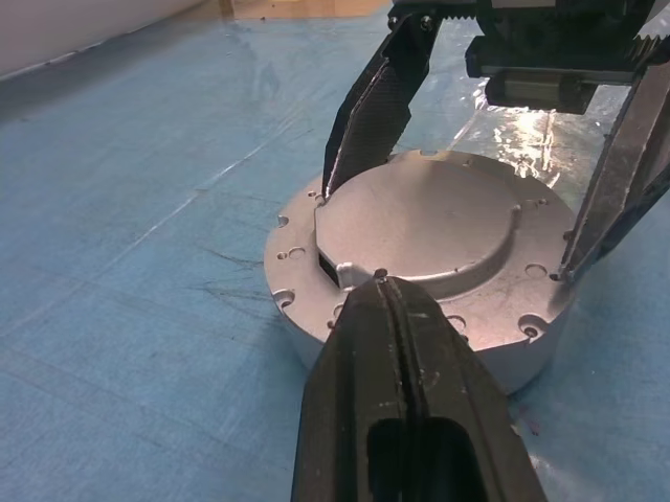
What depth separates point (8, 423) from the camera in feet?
0.424

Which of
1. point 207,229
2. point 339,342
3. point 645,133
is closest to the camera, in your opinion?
point 339,342

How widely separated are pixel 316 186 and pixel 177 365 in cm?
8.0

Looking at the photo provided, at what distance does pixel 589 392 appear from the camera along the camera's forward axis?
0.381 ft

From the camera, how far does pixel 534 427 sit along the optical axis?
0.111 meters

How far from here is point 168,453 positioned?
11.6 cm

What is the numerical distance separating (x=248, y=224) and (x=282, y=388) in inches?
3.63

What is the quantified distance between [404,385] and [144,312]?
12.8 centimetres

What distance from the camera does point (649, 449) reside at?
104 mm

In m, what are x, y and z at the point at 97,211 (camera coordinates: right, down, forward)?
(-0.131, -0.026, 0.223)

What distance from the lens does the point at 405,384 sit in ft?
0.209

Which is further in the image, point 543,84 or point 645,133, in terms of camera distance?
point 543,84

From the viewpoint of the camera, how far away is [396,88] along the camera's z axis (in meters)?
0.152

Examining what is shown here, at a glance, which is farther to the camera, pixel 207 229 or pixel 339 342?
pixel 207 229

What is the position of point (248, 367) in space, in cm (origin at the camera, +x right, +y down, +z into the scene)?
(-2.9, 3.6, 13.4)

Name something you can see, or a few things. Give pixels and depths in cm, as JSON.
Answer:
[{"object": "motor housing", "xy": [512, 362], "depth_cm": 9.6}]

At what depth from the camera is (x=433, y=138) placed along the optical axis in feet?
0.788

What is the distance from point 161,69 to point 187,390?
42.0 centimetres
